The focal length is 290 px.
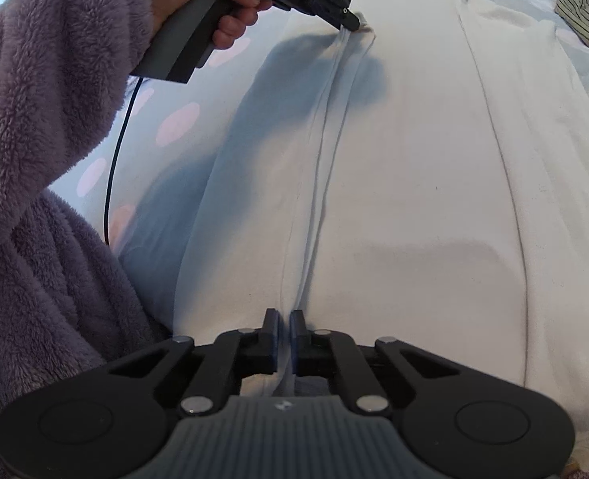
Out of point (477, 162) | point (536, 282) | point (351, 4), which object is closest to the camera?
point (536, 282)

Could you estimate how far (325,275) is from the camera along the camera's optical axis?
0.15 meters

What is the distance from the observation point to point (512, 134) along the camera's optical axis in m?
0.15

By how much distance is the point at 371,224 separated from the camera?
15.5 centimetres

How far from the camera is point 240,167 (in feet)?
0.71

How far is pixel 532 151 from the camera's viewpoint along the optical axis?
136 millimetres

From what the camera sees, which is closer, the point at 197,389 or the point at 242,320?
the point at 197,389

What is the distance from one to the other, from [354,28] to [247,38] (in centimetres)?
17.9

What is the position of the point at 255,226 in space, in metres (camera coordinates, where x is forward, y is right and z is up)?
(0.179, -0.024, 0.008)

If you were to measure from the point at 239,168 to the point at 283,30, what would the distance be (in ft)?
0.77

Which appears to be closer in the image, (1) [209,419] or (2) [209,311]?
(1) [209,419]

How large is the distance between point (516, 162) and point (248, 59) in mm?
302

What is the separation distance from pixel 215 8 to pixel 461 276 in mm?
218

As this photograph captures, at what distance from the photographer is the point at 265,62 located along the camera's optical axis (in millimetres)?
286

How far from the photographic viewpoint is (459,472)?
0.03 metres

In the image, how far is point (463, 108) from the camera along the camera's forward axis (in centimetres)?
16.9

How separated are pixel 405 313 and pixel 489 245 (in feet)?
0.18

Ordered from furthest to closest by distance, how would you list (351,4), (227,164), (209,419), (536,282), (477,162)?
(351,4) → (227,164) → (477,162) → (536,282) → (209,419)

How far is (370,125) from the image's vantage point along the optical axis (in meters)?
0.19

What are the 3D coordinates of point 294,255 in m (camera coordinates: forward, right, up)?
(0.158, 0.000, -0.008)

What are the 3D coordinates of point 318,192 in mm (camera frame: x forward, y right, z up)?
(172, 14, 27)

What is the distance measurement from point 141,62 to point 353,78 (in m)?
0.16

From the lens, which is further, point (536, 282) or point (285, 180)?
point (285, 180)
